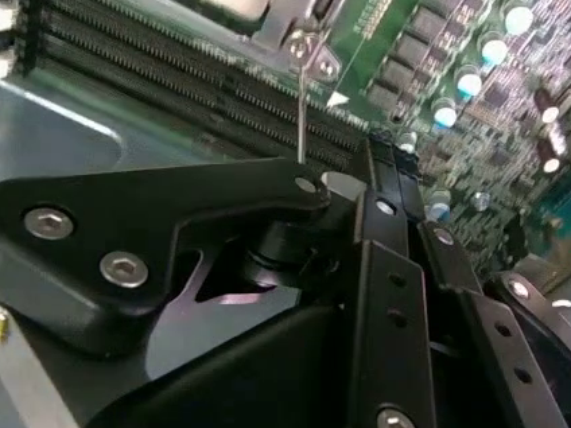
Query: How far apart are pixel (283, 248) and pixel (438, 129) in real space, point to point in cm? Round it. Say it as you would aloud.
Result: eleven centimetres
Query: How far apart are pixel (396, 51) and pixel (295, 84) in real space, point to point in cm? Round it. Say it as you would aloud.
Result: four centimetres
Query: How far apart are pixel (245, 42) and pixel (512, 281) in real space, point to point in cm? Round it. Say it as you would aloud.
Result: twelve centimetres
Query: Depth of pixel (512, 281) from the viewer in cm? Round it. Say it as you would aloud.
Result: twelve centimetres
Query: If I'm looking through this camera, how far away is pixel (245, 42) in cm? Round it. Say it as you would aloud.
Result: nineteen centimetres
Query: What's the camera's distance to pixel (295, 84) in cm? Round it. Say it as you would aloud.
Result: twenty centimetres
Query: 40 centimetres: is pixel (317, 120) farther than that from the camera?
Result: no
